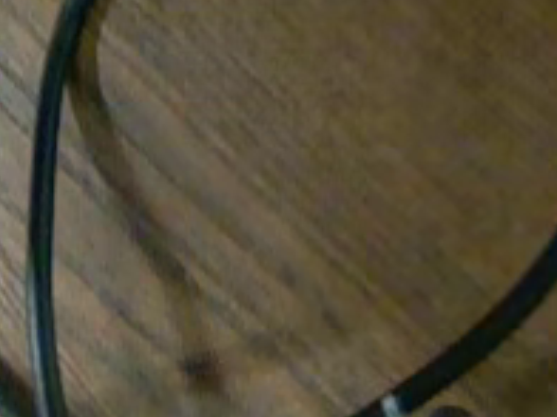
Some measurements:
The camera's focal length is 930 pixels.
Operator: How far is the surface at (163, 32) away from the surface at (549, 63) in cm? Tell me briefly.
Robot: I get 5.5 cm.
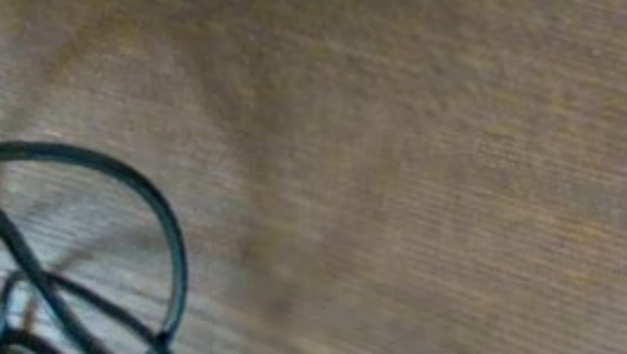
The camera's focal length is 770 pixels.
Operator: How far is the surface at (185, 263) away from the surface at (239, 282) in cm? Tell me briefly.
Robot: I get 1.5 cm.
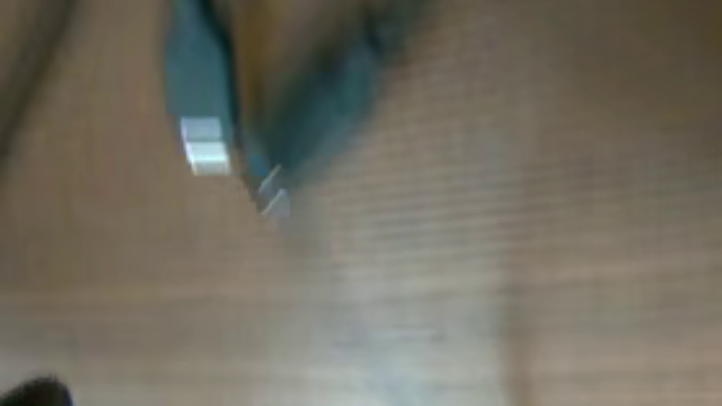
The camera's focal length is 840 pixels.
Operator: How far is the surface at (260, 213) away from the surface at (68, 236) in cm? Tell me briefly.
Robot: I get 6.1 cm.
